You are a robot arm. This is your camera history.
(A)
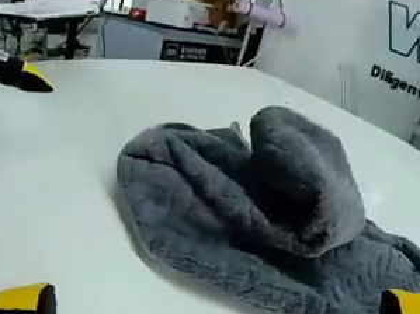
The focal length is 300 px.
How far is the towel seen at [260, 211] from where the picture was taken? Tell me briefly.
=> Looks like 0.253 m.
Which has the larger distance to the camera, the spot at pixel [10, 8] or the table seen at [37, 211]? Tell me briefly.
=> Looks like the spot at pixel [10, 8].
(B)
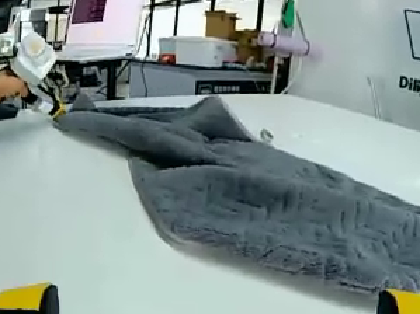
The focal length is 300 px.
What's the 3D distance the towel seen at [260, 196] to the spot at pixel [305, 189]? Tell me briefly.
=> Somewhere around 0.046 m.
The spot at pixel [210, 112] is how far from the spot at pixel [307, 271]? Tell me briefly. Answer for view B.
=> Around 0.343 m.
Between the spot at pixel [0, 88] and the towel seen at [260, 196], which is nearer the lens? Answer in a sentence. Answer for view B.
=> It looks like the towel seen at [260, 196] is nearer.
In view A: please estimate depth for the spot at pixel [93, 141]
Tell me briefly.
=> Around 0.381 m.
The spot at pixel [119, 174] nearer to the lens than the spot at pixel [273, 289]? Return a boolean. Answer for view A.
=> False
